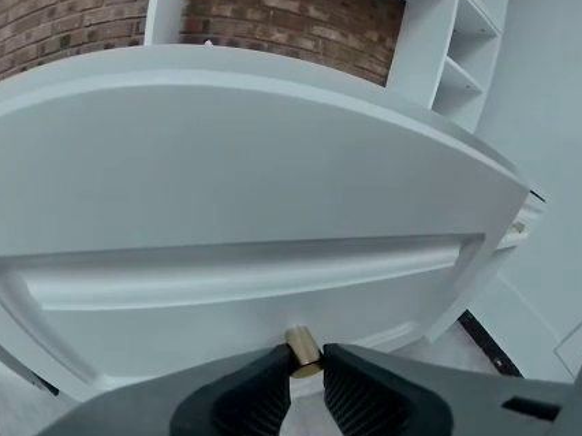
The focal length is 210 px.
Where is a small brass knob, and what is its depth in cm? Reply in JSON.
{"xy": [301, 347], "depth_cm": 10.3}
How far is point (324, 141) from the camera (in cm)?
6.7
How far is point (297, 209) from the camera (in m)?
0.078
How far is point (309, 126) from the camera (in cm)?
6.3
